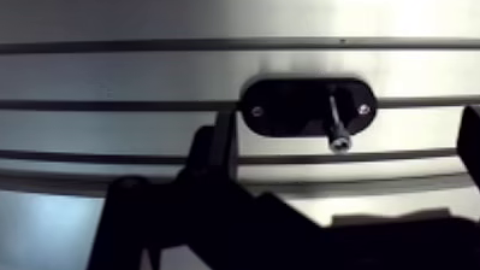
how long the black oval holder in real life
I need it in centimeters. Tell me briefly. My estimate is 10.6 cm.
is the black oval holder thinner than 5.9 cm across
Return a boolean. true
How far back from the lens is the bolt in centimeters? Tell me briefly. About 32.0 cm.
